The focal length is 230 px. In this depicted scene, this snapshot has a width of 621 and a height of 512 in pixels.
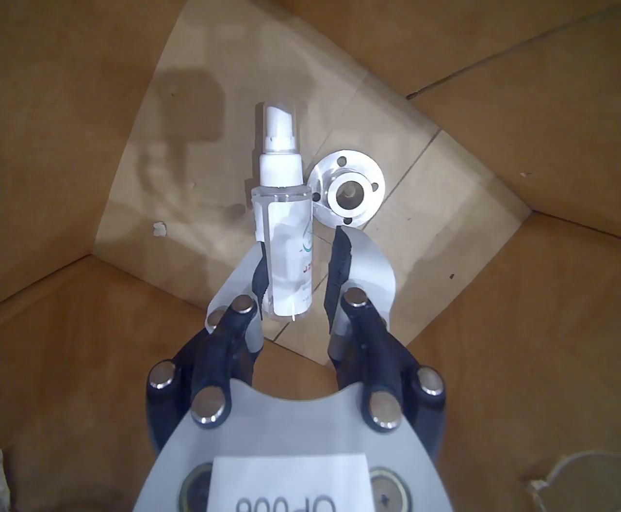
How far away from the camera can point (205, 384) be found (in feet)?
0.201

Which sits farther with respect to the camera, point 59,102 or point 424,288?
point 424,288

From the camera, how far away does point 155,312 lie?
0.172 metres

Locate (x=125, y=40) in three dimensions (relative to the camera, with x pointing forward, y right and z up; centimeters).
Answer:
(10.7, -8.8, 10.4)

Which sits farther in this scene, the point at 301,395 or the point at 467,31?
the point at 301,395

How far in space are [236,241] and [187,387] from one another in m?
0.123

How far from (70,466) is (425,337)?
0.245m

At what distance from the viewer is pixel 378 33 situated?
103 mm

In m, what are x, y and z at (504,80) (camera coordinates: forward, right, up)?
(0.084, 0.080, 0.066)

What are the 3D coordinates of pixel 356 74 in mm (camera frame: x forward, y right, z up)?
(140, 34, 107)

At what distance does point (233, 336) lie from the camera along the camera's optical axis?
0.249 ft

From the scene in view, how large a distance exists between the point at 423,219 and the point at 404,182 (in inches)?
1.32

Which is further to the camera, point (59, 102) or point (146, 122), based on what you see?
point (146, 122)

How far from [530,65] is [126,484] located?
0.226 m

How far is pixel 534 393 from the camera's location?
0.121m

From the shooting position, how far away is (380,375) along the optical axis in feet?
0.209

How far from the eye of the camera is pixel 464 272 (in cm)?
19.4

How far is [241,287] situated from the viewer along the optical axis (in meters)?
0.098

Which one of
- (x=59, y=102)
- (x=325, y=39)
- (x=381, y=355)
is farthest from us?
(x=325, y=39)

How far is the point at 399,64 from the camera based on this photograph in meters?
0.116

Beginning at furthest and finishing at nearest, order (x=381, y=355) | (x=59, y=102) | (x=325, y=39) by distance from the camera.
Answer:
(x=325, y=39)
(x=59, y=102)
(x=381, y=355)

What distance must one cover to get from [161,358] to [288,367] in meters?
0.103

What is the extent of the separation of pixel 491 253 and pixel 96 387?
0.931 feet
